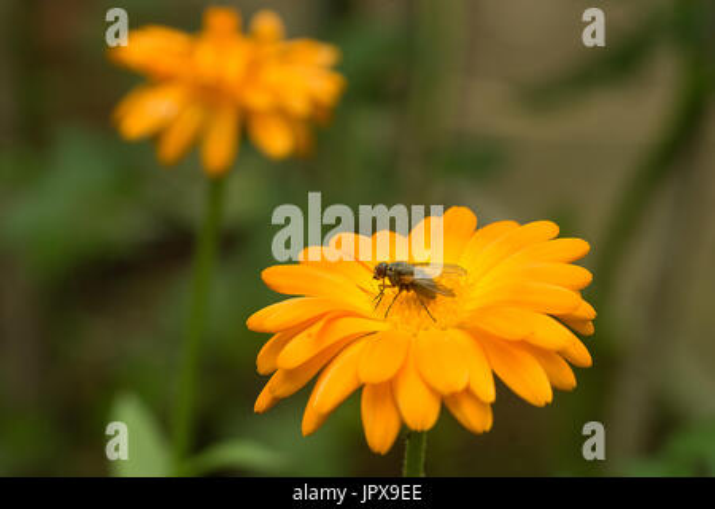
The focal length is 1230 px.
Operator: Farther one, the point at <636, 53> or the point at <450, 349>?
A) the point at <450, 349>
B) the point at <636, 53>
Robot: B) the point at <636, 53>
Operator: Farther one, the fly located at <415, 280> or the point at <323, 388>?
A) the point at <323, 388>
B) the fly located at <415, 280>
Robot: B) the fly located at <415, 280>
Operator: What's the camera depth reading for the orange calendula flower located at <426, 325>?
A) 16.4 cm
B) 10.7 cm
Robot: A) 16.4 cm
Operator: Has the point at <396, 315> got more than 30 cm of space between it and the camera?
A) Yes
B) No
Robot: B) No
